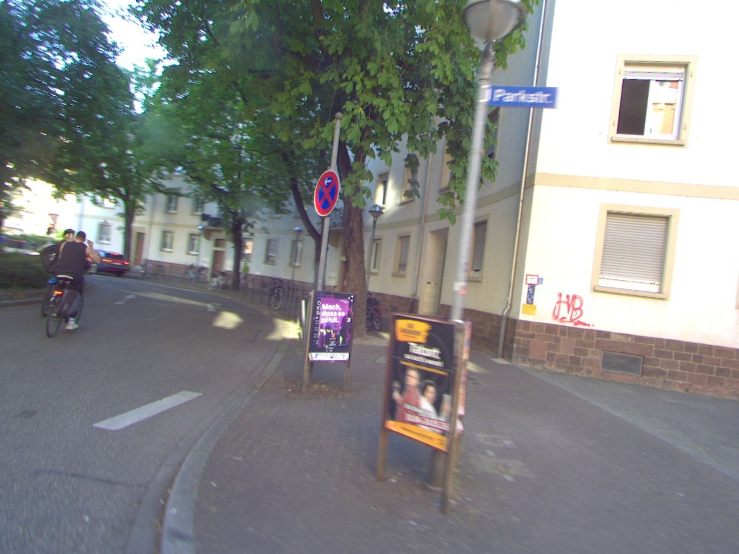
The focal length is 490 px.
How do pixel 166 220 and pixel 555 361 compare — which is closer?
pixel 555 361

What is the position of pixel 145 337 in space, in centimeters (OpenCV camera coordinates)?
(-415, 108, 918)

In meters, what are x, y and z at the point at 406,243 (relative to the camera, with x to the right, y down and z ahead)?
(1.54, -1.37, 20.70)

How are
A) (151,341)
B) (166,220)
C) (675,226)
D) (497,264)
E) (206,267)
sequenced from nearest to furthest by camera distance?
(151,341), (675,226), (497,264), (206,267), (166,220)

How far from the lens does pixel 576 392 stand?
8.07m

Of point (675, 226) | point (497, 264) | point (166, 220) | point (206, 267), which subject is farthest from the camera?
point (166, 220)

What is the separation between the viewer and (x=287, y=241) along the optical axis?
3214 centimetres

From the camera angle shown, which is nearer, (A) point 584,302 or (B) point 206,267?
(A) point 584,302

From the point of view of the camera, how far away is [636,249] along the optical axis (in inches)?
401

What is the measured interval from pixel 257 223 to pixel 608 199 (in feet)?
72.3

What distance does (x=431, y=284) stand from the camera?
18118mm

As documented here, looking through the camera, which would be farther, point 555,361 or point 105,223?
point 105,223

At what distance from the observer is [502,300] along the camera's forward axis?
11727 mm

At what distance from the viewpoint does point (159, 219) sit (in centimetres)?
4085

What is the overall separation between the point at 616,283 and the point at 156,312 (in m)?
11.6

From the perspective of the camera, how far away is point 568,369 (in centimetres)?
1019

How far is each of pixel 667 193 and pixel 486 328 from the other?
4840mm

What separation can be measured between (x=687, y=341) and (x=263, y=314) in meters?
12.5

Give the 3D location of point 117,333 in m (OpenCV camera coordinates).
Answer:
(-4.70, 1.02, 9.21)

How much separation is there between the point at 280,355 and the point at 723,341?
28.3 ft

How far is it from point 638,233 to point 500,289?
321 cm

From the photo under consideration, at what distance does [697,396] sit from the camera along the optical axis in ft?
30.3

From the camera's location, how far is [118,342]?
27.1 feet
